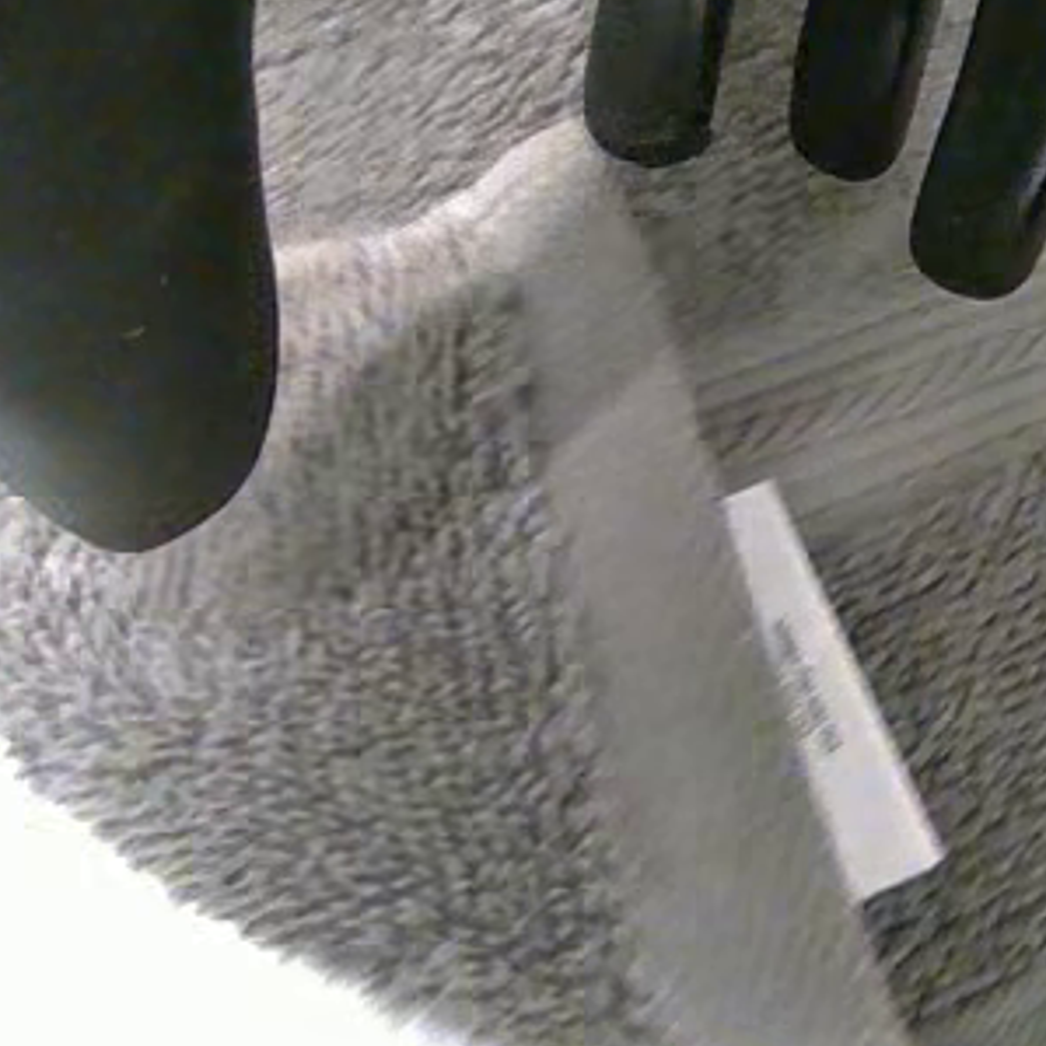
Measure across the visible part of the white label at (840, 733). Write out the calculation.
True span ≈ 4.7 cm
Edges: (744, 492), (900, 882)
Span in pixels = √((900 - 744)² + (882 - 492)²) = 420 px
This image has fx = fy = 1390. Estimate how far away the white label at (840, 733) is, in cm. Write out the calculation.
Depth = focal length × true span / span in pixels = 1390 × 4.7 / 420 = 15.6 cm
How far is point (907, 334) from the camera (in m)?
0.180
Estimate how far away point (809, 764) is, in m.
0.151
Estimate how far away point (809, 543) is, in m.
0.163
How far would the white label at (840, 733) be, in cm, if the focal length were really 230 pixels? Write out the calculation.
Depth = focal length × true span / span in pixels = 230 × 4.7 / 420 = 2.6 cm
